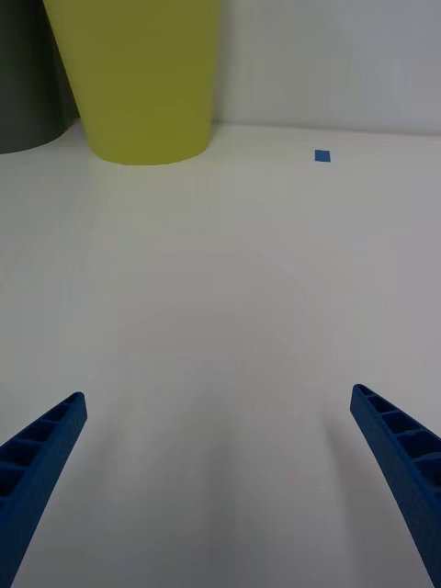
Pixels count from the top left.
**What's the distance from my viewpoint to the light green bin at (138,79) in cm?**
36.1

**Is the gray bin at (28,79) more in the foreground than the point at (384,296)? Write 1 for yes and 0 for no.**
0

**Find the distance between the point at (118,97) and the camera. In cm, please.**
37.2

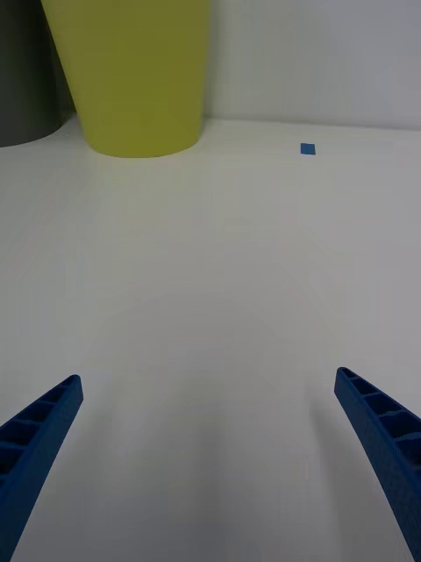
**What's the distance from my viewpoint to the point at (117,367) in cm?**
20.2

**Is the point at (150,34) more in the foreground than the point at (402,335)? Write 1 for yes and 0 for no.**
0

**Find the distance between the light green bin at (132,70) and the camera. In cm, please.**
35.6

